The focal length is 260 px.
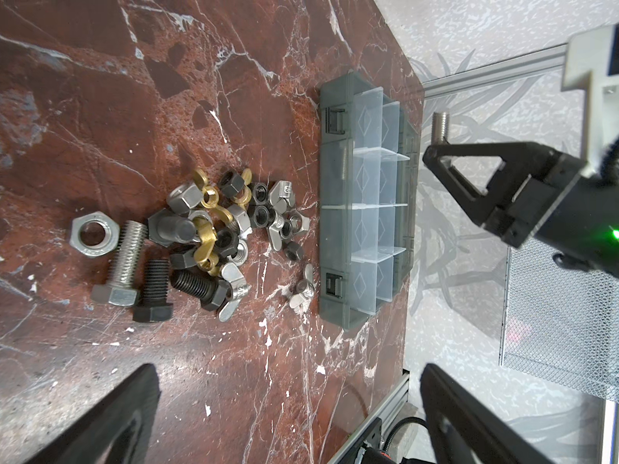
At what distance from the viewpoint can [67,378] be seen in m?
0.15

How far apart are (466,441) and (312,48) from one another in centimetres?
36.0

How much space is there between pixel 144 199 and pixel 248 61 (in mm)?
157

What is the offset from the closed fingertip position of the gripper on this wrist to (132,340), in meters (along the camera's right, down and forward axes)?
(-0.119, 0.022, 0.081)

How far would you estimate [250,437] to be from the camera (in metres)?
0.27

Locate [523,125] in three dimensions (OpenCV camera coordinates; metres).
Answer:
(0.488, -0.230, 0.637)

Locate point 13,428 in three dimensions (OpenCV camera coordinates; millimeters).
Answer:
(-162, 101, 130)

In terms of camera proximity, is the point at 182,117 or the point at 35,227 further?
the point at 182,117

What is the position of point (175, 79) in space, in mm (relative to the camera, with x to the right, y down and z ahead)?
(-102, -108, 189)

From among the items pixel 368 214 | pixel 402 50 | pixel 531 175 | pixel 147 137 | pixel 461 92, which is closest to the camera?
pixel 147 137

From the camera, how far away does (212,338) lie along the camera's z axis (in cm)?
22.9

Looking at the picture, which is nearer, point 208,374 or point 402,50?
point 208,374

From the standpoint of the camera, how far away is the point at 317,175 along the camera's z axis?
344 millimetres

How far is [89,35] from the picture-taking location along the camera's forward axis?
0.15m

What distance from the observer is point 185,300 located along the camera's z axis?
20.6 centimetres

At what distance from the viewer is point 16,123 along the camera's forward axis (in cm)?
12.4

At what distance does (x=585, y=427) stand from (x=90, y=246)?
2.854 feet

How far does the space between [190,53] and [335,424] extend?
50.0 centimetres

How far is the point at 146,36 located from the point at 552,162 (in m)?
0.30

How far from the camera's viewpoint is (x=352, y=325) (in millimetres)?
338

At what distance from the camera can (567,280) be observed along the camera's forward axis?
55.8 cm

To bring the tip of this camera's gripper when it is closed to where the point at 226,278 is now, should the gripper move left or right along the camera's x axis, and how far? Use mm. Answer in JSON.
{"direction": "left", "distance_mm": 65}

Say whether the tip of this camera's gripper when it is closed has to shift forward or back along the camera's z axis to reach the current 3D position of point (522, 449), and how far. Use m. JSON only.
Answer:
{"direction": "back", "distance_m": 0.030}

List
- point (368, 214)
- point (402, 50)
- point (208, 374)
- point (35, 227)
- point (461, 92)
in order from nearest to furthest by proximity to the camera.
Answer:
point (35, 227) → point (208, 374) → point (368, 214) → point (402, 50) → point (461, 92)

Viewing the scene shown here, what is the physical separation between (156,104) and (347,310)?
0.928ft

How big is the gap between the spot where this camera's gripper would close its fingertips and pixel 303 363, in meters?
0.27
